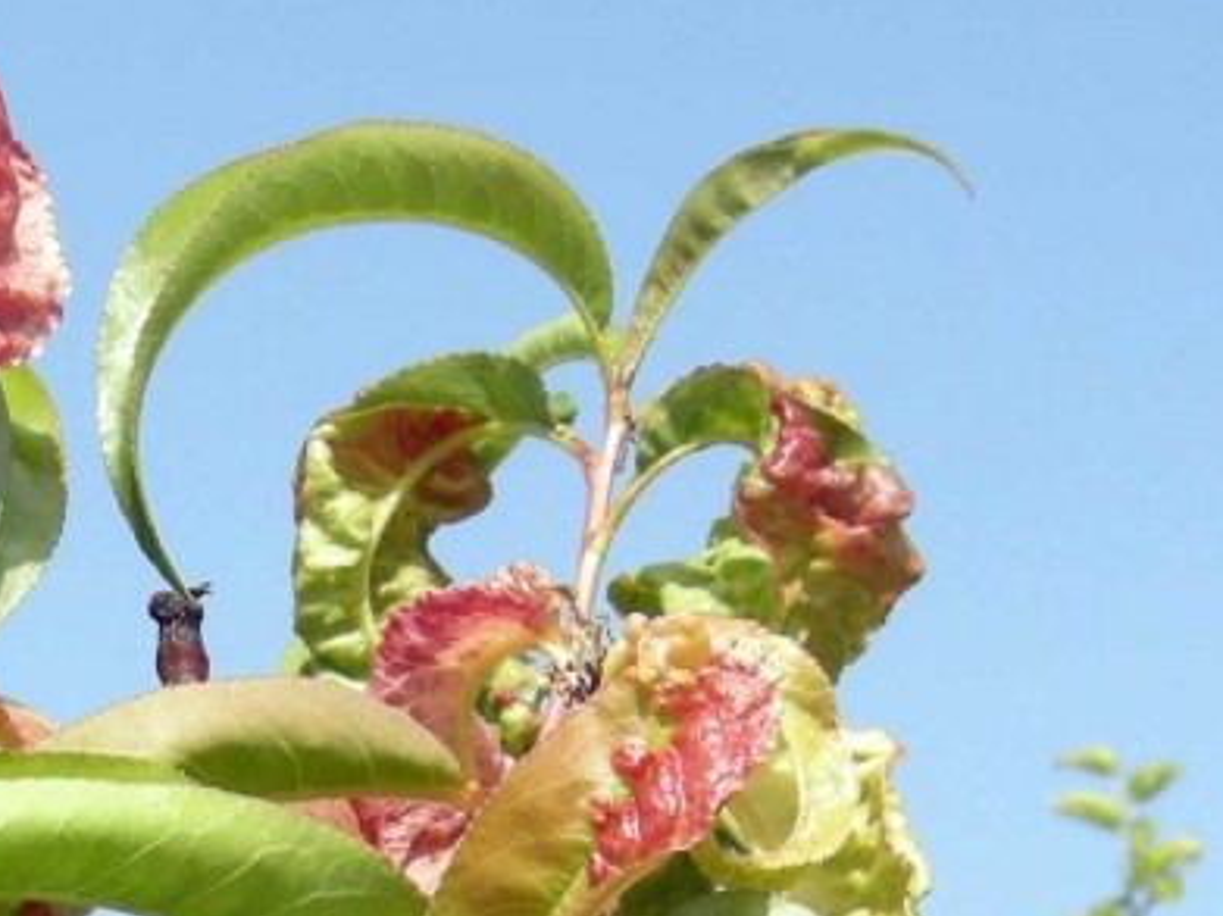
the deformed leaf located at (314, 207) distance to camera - 863 mm
